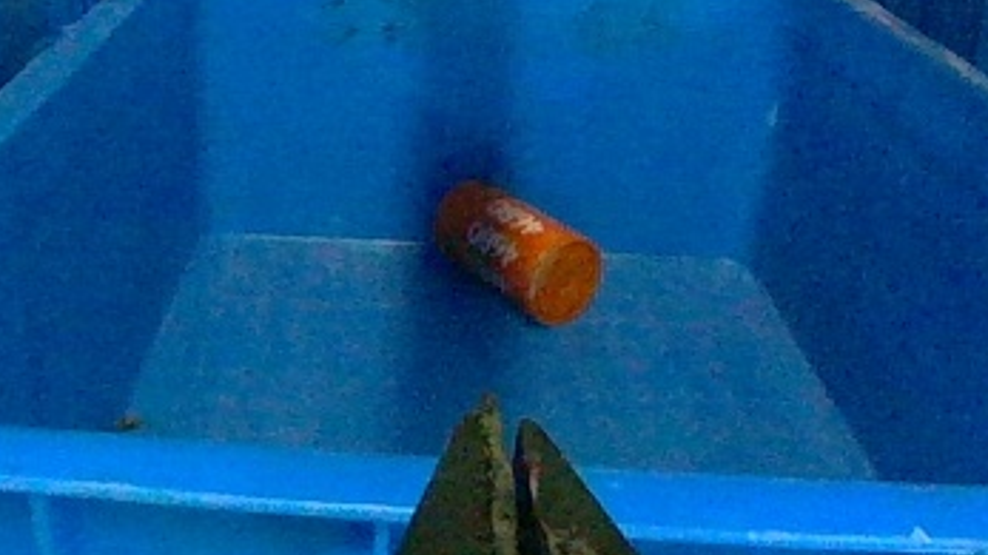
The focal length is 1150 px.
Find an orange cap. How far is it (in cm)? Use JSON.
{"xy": [525, 251], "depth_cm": 53.1}
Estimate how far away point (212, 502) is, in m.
0.166
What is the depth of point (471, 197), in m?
0.574
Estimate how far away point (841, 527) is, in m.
0.167
